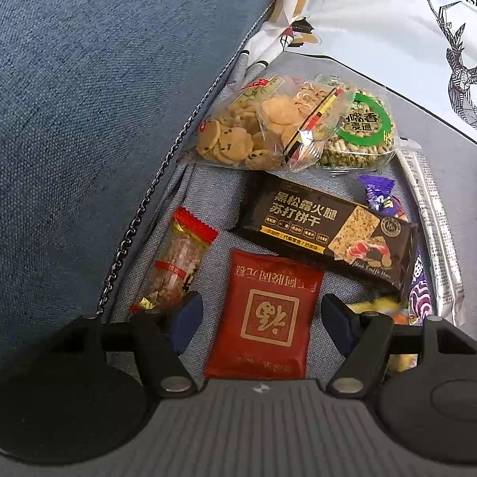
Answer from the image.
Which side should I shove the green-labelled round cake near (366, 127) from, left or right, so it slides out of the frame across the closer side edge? left
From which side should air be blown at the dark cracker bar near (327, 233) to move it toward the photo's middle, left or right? right
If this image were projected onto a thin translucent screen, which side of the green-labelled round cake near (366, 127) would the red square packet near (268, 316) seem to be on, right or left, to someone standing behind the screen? right
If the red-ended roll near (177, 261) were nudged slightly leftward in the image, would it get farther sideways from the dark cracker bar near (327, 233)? yes
